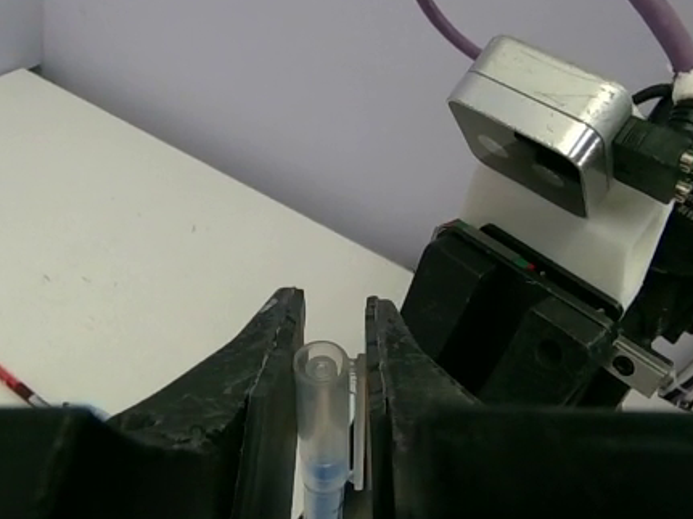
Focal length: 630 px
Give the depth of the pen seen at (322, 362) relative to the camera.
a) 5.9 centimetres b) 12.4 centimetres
b
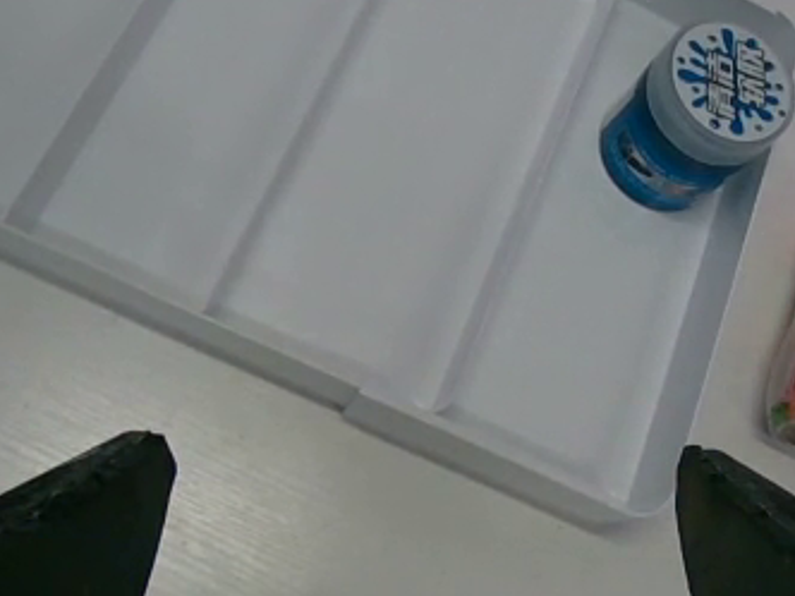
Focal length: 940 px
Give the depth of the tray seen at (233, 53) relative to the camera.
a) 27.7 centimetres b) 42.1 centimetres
b
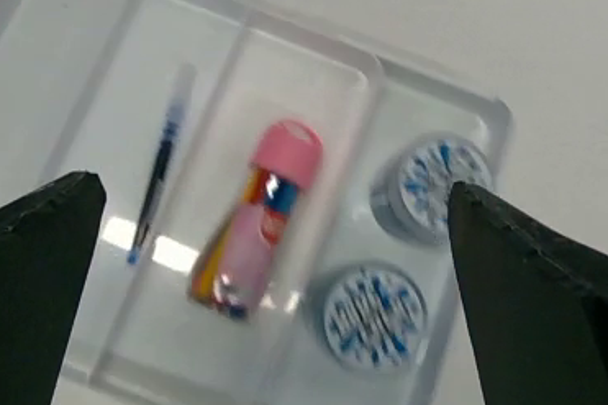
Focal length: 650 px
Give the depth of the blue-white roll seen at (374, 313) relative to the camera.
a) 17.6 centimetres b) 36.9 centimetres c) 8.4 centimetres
b
